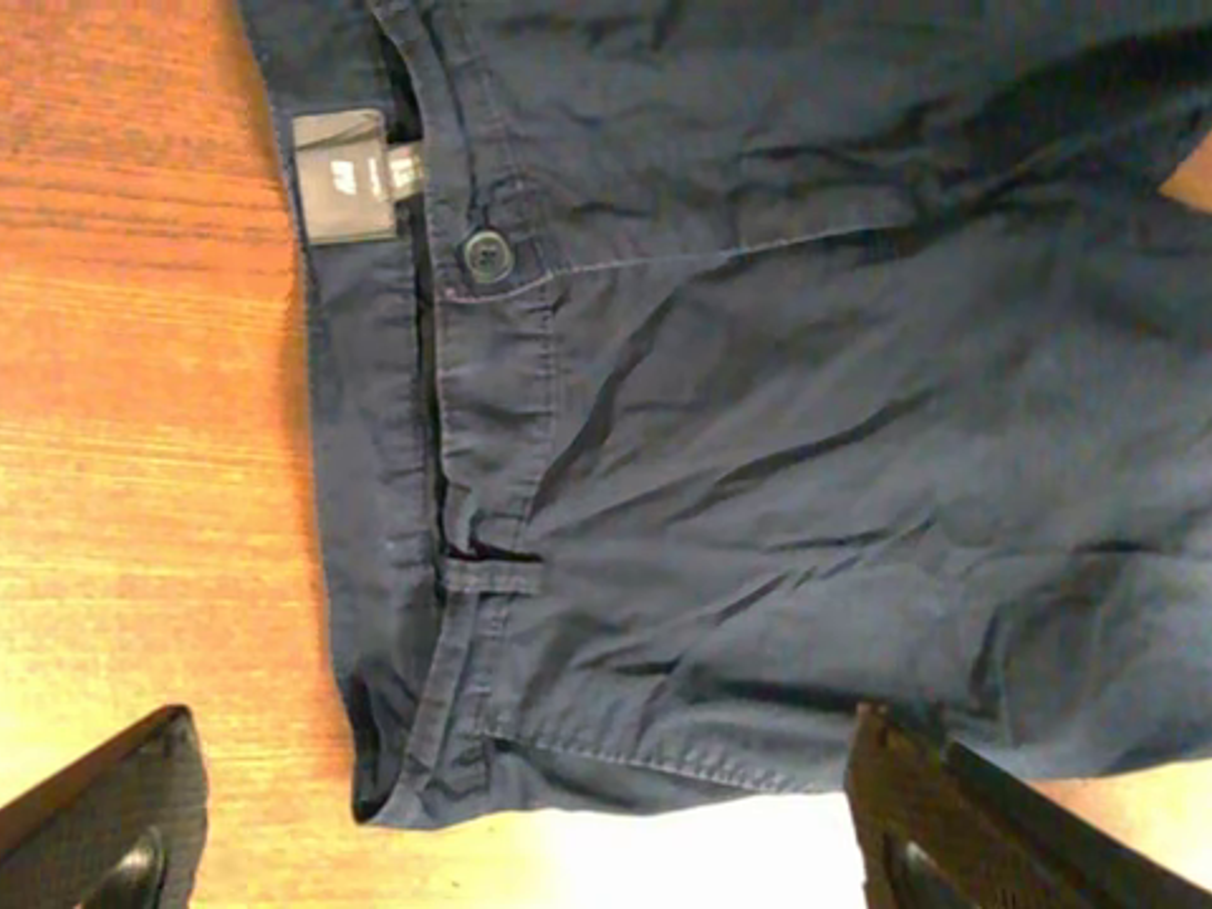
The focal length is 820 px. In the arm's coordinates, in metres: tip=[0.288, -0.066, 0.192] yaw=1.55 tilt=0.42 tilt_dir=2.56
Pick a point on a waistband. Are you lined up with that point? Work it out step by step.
Waistband: pixel (385, 506)
Where the gripper would land: (399, 498)
Offset right in the picture ≈ -0.005 m
Offset up in the picture ≈ -0.002 m
Picture right, in the arm's axes = (cos(yaw), sin(yaw)) = (cos(1.55), sin(1.55)) = (0.021, 1.000)
Picture up, in the arm's axes = (-sin(yaw), cos(yaw)) = (-1.000, 0.021)
Move = offset right · picture right + offset up · picture up = -0.005 · (0.021, 1.000) + (-0.002) · (-1.000, 0.021) = (0.002, -0.005) m
Goal = tip + move = (0.288, -0.066) + (0.002, -0.005) = (0.290, -0.071) m
Length of the move = √(0.002² + (-0.005)²) = 0.005 m
Lined up (within 0.02 m)? 0.005 < 0.02, so yes
